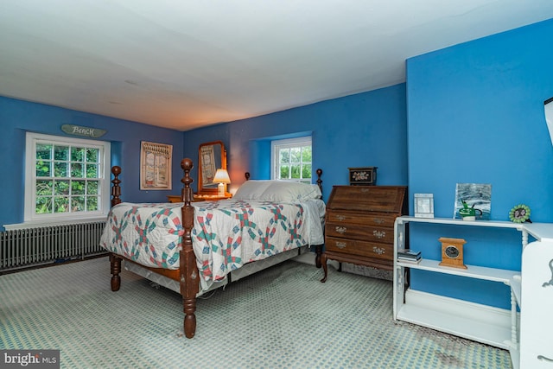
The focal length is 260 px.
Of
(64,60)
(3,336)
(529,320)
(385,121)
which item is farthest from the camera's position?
(385,121)

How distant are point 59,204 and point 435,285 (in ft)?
16.7

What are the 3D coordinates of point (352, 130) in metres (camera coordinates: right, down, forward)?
(0.97, -0.70, 3.39)

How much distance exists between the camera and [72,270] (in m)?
3.40

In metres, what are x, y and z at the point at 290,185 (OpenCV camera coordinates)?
(0.19, 0.01, 3.45)

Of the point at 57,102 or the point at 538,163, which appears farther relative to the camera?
the point at 57,102

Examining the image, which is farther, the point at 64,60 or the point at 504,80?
the point at 64,60

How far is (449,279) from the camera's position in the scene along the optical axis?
2.21 meters

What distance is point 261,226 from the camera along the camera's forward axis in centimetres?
255

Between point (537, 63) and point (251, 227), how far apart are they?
254cm

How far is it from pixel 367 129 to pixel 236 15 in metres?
2.11

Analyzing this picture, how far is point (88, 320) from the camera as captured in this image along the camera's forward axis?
2.12 m

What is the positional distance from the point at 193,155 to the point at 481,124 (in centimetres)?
462

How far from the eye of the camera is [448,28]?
1.95 meters

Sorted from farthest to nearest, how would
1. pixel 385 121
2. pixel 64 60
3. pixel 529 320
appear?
1. pixel 385 121
2. pixel 64 60
3. pixel 529 320

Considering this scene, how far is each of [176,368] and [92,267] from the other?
2715 mm

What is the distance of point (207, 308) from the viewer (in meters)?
2.33

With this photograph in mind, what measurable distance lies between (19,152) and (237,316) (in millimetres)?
3775

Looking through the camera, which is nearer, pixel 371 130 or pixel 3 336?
pixel 3 336

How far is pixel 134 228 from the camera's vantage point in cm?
225

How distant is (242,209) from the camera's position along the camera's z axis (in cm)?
242

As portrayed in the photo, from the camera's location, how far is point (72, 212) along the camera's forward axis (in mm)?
4195

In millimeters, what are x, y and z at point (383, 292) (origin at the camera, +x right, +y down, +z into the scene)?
(1082, 1095, 2668)
